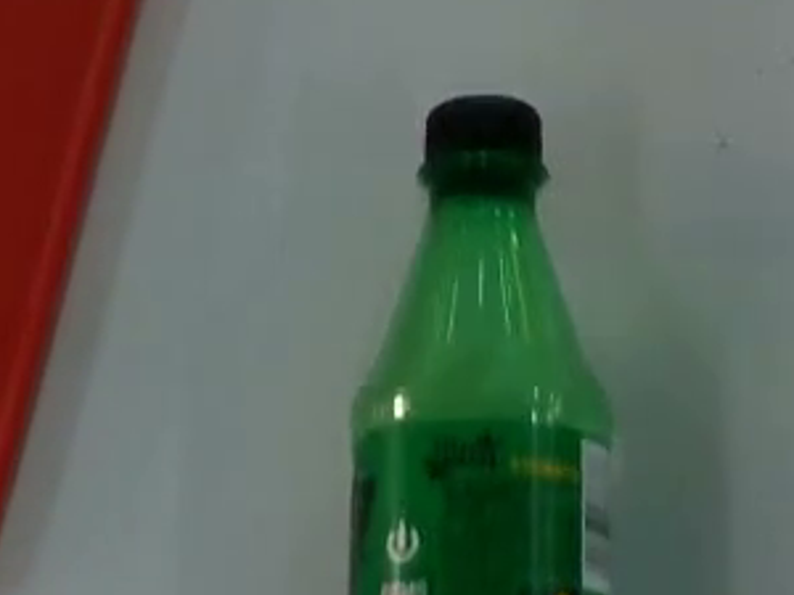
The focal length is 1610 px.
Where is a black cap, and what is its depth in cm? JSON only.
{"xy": [483, 122], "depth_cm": 38.8}
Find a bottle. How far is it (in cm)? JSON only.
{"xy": [483, 429], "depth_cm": 35.2}
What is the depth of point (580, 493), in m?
0.357
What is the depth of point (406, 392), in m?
0.361
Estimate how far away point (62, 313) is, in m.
0.427
